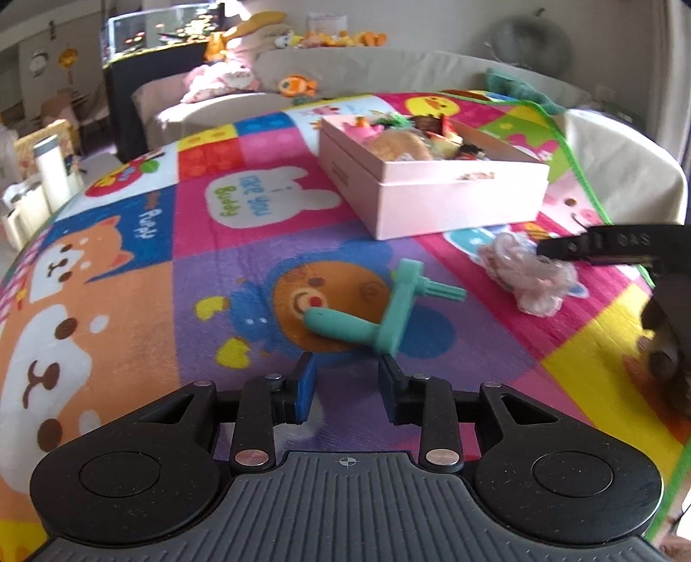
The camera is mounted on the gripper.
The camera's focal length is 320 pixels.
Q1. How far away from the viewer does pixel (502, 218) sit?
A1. About 0.30 m.

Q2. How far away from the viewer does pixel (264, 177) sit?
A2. About 0.37 m.

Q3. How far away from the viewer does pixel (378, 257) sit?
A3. About 0.25 m.

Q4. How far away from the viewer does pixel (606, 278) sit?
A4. About 0.24 m.

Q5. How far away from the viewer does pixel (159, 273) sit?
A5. About 0.22 m.

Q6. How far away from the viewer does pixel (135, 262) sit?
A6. About 0.23 m.

